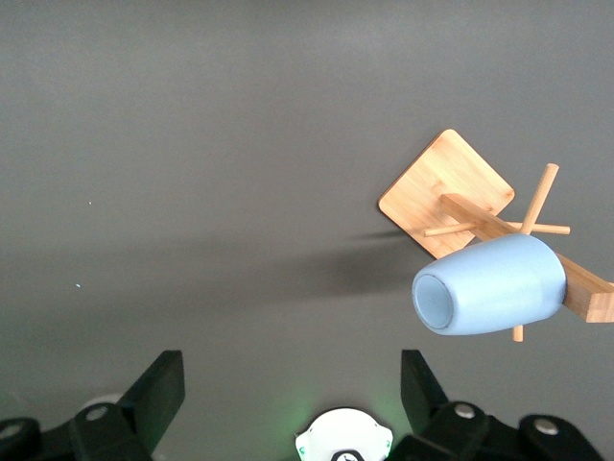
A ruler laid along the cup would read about 4.9 in.
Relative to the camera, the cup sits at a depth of 11.0 in.
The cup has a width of 2.7 in.
